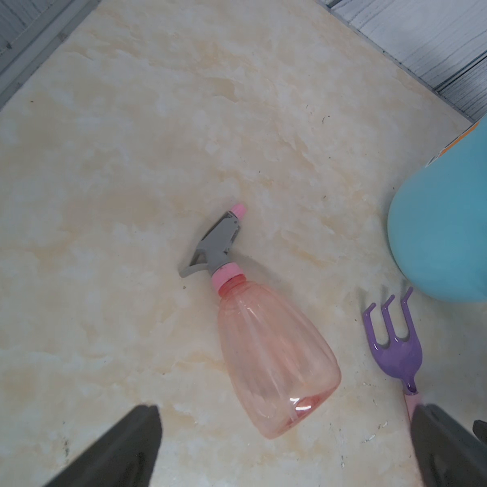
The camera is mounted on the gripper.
Operator: Advance the TCP 20 cm along its approach direction: would it remain short of the translucent pink spray bottle at <281, 360>? (yes/no)
Robot: No
Operator: Follow the gripper's pointing line: does it get within 3 cm of the translucent pink spray bottle at <281, 360>? (yes/no)
Robot: No
